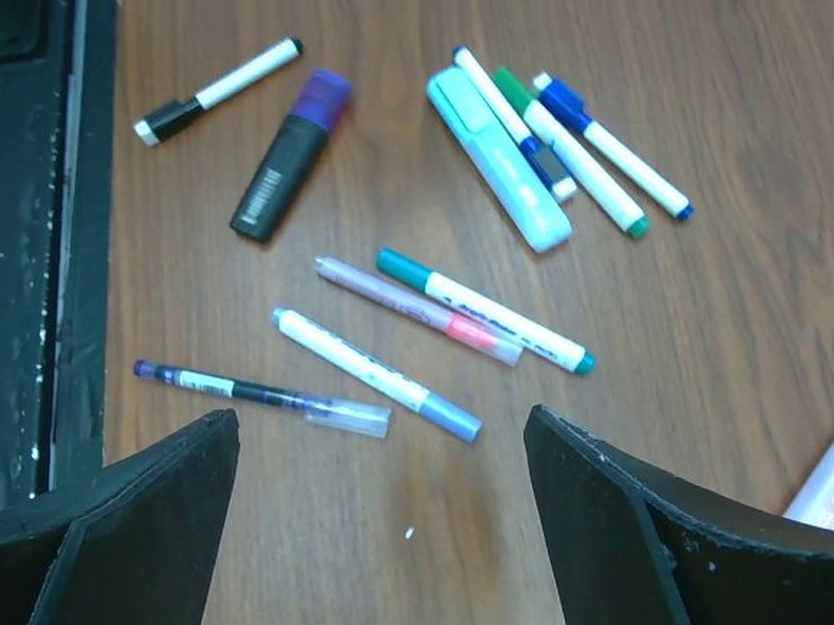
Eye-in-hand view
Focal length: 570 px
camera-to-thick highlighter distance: 313 mm
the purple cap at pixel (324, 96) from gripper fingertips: 236 mm
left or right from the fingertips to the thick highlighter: Left
